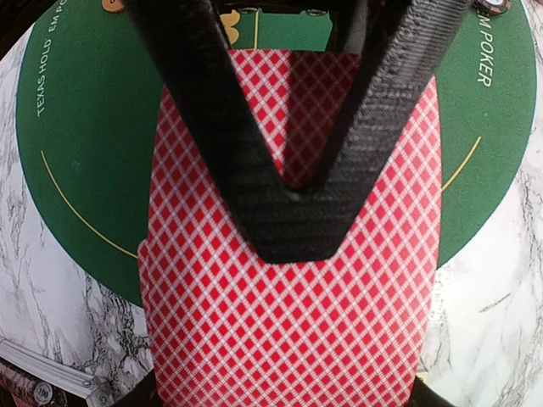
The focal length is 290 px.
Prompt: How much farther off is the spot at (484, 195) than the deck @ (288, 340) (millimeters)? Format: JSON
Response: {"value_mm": 93}

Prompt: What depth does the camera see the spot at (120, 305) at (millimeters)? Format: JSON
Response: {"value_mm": 187}

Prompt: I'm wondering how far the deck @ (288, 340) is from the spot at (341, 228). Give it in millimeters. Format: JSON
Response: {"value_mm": 26}

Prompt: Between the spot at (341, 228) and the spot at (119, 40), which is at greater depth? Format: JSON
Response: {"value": "spot at (119, 40)"}

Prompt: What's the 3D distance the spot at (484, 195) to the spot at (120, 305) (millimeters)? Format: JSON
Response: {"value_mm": 265}

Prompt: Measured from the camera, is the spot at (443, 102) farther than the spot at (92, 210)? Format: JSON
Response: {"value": false}

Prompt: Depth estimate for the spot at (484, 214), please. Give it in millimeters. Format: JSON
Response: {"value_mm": 149}

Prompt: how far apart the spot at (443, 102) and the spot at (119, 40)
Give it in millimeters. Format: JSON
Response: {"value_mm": 242}

